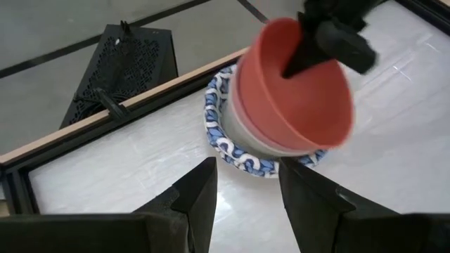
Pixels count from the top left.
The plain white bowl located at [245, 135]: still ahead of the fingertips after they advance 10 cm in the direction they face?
yep
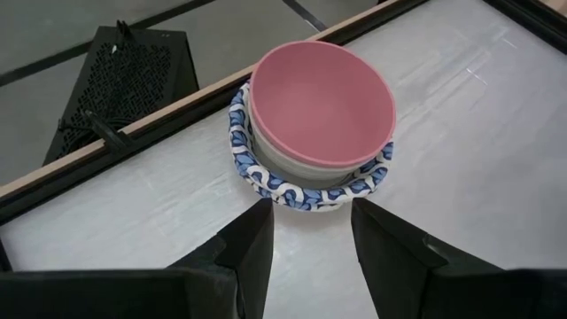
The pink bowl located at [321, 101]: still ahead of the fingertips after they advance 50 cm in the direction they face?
nope
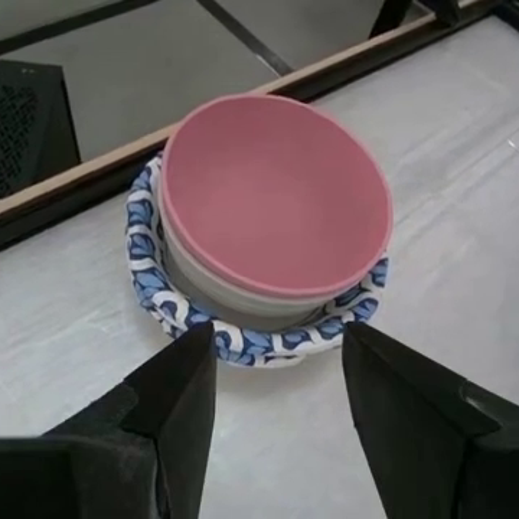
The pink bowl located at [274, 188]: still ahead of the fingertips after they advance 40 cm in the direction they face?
nope
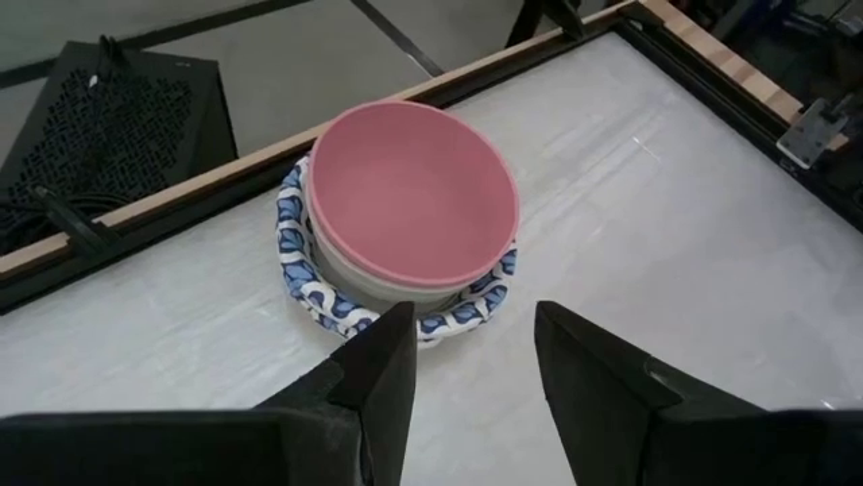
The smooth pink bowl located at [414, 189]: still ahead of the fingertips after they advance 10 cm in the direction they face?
yep
